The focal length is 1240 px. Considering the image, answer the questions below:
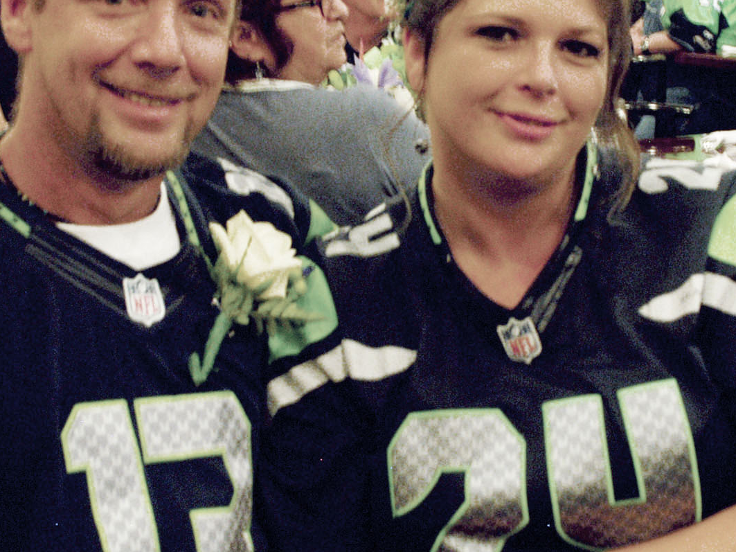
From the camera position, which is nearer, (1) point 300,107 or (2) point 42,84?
(2) point 42,84

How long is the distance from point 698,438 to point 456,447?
24cm

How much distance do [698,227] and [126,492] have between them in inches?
24.1

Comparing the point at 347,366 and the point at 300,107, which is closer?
the point at 347,366

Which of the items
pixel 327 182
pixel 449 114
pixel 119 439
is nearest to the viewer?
pixel 119 439

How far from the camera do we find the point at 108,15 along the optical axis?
1137 millimetres

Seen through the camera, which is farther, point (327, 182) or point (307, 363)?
point (327, 182)

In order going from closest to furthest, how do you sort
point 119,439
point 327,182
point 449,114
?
point 119,439
point 449,114
point 327,182

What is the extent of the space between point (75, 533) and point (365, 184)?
1082 mm

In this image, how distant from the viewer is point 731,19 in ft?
17.5

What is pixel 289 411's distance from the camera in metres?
1.19

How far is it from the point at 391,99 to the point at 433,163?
815 millimetres

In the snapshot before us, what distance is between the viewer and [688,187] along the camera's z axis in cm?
128

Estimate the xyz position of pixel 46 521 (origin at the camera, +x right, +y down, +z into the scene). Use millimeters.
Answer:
(-266, 203, 1056)

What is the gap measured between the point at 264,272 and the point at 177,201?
0.15 meters

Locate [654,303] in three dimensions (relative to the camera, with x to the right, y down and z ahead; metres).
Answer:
(0.28, 0.03, 1.22)

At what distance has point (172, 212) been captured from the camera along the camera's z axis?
1.22m

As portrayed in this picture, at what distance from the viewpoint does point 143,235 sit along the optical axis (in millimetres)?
1163

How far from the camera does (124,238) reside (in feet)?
3.77

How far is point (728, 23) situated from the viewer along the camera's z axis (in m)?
5.36

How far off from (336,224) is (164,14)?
2.93 ft

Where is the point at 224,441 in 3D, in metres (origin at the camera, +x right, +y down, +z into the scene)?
(-0.13, 0.15, 1.15)

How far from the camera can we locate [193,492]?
3.65 ft
